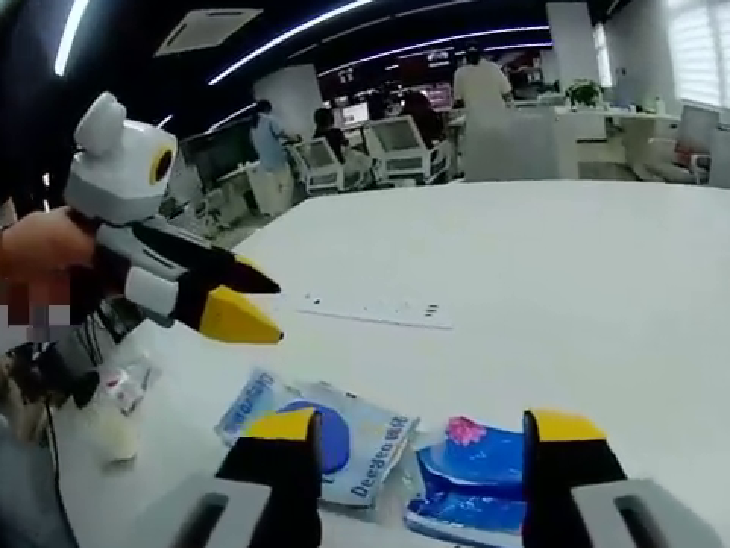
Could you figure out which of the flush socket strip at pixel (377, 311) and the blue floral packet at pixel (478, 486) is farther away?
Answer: the flush socket strip
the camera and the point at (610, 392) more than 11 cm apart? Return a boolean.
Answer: true
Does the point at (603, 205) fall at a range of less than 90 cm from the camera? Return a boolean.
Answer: true
